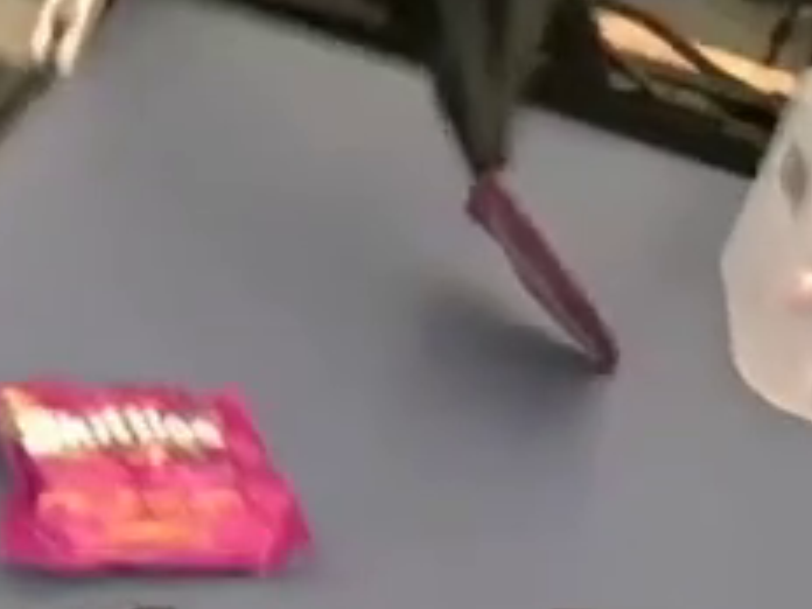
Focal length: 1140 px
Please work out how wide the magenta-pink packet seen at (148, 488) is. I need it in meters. 0.073 m
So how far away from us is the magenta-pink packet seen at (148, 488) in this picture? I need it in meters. 0.292 m
